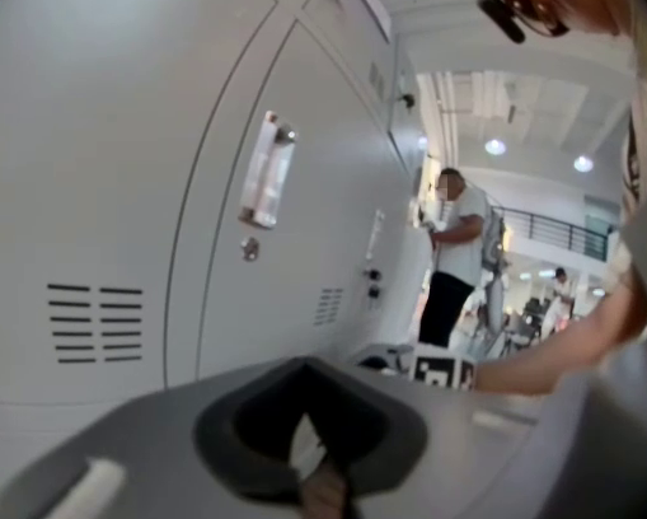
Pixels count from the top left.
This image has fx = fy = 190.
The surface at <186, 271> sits 12.5 centimeters from the camera.
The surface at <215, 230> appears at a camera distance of 13.9 centimeters.
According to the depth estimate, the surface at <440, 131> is 455.1 centimeters from the camera.
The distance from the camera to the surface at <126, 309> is 9.1 centimeters.
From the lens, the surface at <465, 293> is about 105.6 centimeters away.
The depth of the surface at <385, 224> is 46.1 centimeters.
